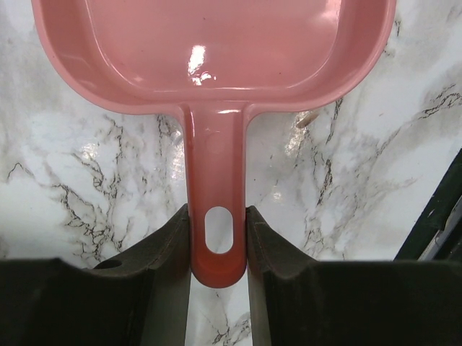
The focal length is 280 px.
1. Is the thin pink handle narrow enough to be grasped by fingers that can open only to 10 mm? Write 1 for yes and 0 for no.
0
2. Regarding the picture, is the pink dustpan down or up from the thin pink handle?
up
